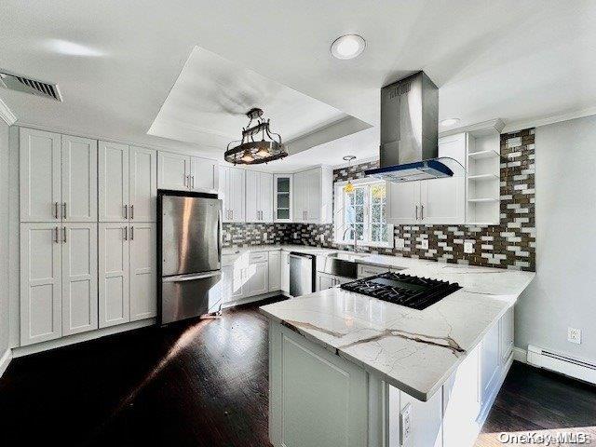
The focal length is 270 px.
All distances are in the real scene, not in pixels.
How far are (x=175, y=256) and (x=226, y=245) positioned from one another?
4.19ft

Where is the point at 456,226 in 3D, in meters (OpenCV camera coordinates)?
(1.77, 0.04, 2.97)

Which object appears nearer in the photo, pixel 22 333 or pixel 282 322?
pixel 282 322

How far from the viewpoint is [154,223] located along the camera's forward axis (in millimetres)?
3334

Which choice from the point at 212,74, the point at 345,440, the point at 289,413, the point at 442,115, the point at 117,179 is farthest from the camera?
the point at 117,179

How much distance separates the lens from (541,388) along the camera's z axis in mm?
2141

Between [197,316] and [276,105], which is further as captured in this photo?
[197,316]

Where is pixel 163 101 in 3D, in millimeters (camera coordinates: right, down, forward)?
(-1027, -934, 2029)

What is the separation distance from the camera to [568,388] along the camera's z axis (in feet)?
7.00

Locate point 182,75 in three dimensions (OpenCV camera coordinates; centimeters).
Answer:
(-84, -108, 194)

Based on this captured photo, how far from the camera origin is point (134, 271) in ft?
10.5

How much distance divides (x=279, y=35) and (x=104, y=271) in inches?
120

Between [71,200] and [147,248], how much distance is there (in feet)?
2.96

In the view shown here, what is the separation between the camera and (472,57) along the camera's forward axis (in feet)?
4.94

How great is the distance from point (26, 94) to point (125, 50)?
1.18m

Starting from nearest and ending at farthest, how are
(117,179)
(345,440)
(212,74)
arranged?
1. (345,440)
2. (212,74)
3. (117,179)

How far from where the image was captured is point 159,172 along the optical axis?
11.0 ft

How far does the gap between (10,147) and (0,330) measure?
1647 millimetres

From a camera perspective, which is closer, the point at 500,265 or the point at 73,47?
the point at 73,47

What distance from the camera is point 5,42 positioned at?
1.36 meters

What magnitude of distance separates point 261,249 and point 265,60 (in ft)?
10.7

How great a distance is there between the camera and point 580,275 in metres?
2.27

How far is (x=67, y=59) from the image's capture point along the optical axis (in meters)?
1.51
